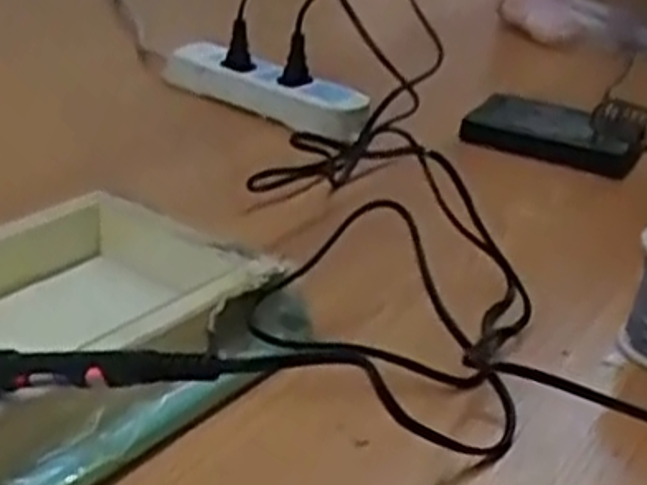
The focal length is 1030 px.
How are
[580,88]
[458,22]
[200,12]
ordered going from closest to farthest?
[580,88], [458,22], [200,12]

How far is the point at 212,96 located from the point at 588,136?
306 millimetres

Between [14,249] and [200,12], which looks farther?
[200,12]

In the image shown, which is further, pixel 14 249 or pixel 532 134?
pixel 532 134

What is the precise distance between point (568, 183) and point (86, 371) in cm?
49.4

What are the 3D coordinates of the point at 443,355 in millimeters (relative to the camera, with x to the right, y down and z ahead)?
(62, 59, 540)

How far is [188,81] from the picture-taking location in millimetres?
875

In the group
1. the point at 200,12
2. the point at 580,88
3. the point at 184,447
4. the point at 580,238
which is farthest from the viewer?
the point at 200,12

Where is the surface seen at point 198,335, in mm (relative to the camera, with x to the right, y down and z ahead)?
(-60, 45, 493)

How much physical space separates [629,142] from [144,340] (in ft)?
1.451

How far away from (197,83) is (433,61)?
8.28 inches

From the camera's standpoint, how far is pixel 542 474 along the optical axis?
46.3cm

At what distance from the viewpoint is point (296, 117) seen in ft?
2.685

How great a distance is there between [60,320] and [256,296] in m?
0.111

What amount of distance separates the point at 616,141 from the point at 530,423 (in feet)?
1.175

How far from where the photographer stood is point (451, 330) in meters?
0.521

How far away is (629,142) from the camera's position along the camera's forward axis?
30.29 inches

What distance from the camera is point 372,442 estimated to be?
470 millimetres

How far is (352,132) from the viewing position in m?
0.816

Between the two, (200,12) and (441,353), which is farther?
(200,12)

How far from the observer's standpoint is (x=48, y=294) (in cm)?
55.1

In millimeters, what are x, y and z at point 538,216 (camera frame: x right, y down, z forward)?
(161, -19, 783)

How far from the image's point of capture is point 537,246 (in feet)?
2.601
